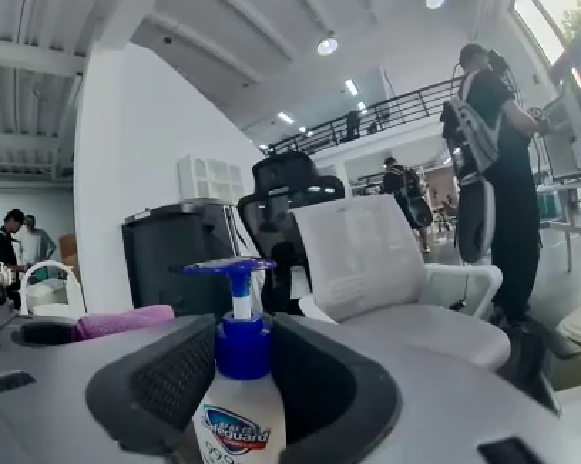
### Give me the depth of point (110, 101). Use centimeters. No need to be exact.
91 cm.

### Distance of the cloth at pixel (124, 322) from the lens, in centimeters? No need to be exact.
11 cm.

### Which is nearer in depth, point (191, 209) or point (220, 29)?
Point (191, 209).

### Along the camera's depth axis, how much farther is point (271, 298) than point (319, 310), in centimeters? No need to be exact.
51 cm.

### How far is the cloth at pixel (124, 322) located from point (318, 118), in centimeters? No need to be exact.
750 cm.

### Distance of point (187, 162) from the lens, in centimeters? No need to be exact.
226 cm.

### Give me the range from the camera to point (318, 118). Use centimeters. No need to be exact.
654 cm.

